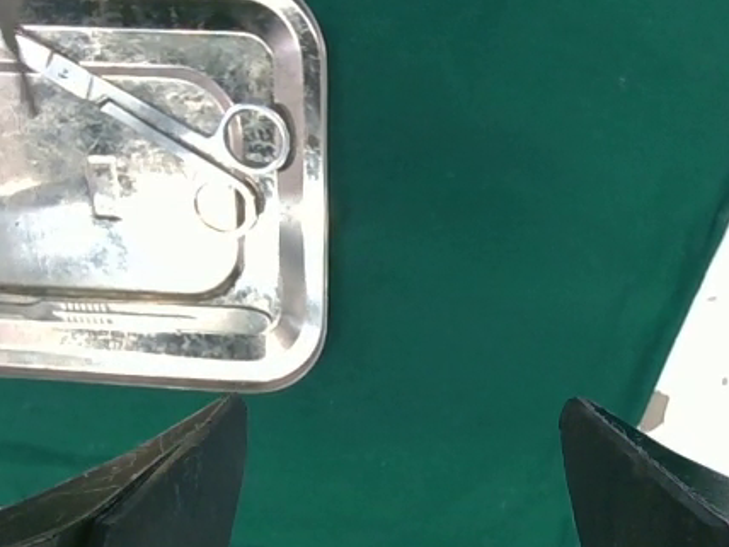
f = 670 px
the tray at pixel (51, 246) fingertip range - 20.6 cm.
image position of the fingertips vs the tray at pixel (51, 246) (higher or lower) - Lower.
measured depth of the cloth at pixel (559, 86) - 24.7 cm.
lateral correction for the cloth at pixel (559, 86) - Right.
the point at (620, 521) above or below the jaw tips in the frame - Below.
